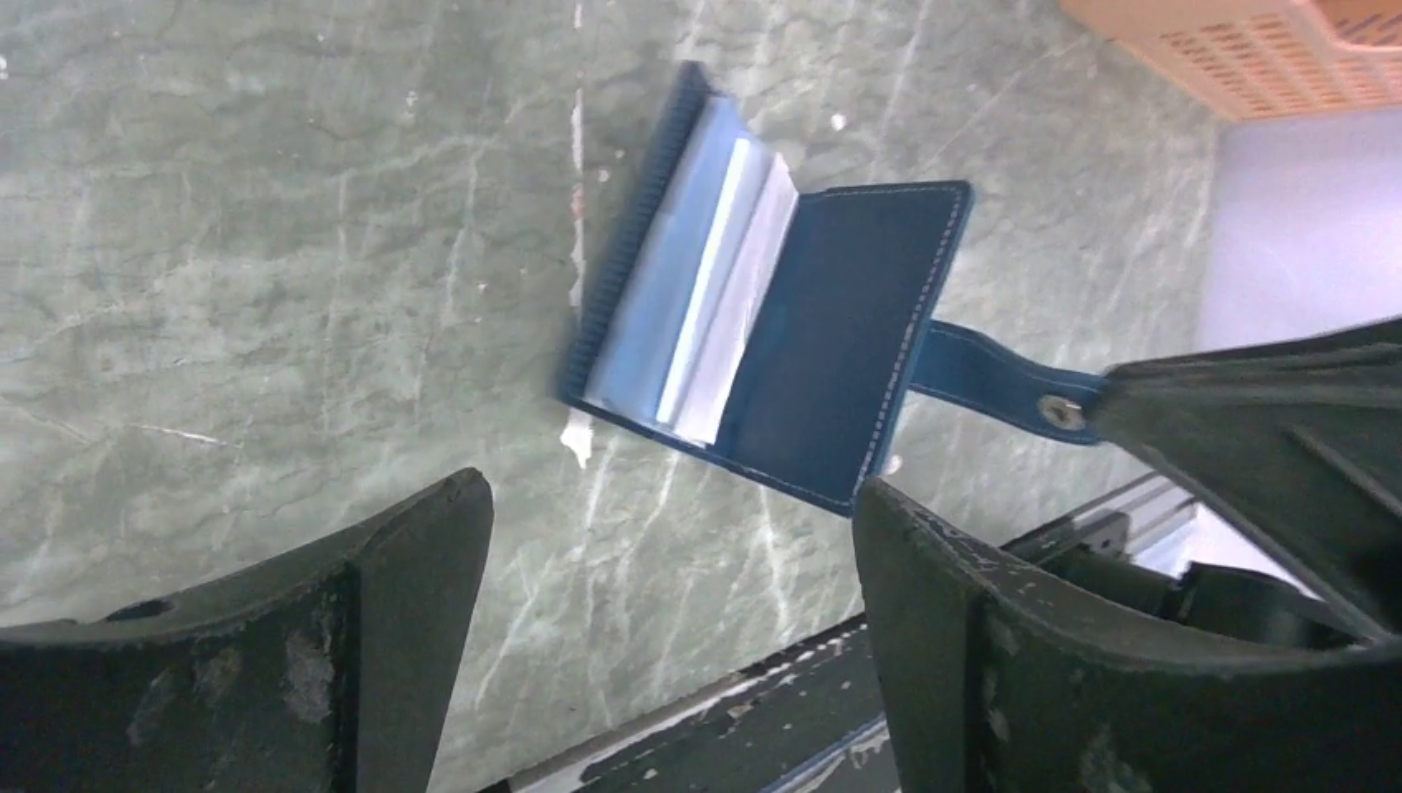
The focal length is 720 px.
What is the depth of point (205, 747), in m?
0.06
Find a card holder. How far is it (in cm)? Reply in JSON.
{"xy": [848, 347], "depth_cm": 20.6}
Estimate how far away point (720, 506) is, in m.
0.28
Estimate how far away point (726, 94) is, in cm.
24.3
